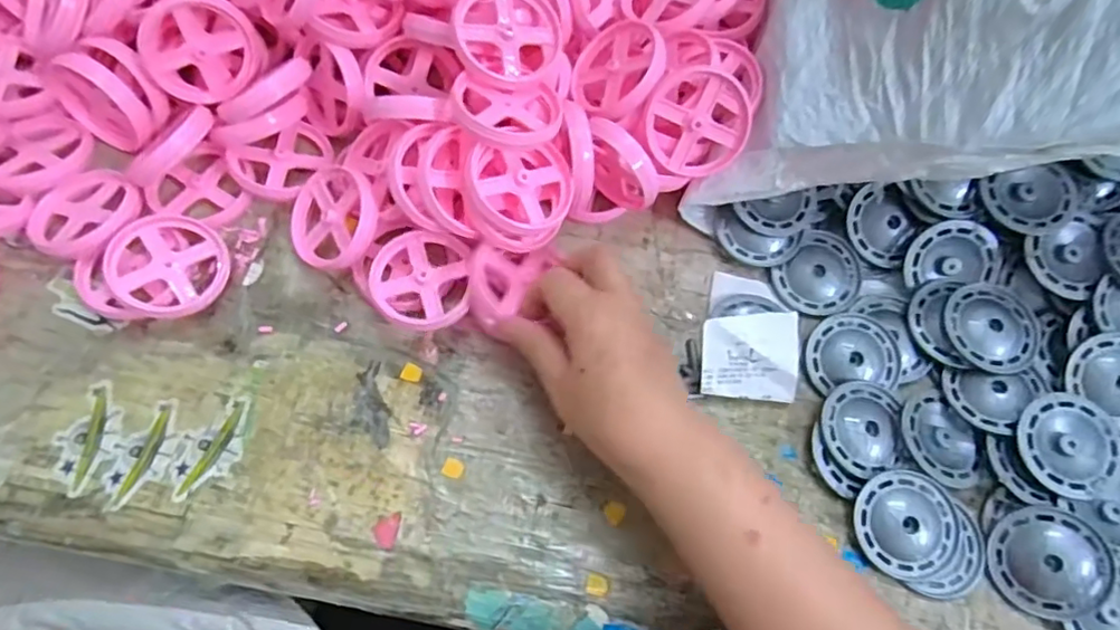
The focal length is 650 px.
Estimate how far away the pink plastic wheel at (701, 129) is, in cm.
39.8
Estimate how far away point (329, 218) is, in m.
0.407
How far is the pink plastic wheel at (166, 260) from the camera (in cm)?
38.8
